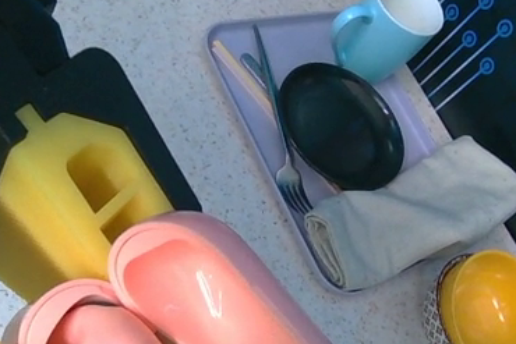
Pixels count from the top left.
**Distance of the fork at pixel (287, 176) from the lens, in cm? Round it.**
52 cm

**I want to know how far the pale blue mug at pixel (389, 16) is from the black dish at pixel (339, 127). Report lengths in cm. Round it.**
12 cm

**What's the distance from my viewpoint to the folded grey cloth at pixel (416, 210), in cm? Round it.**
52 cm

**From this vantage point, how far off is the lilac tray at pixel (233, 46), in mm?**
559 mm

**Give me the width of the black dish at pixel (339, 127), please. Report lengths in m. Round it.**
0.15 m

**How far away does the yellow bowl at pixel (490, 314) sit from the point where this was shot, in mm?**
512 mm

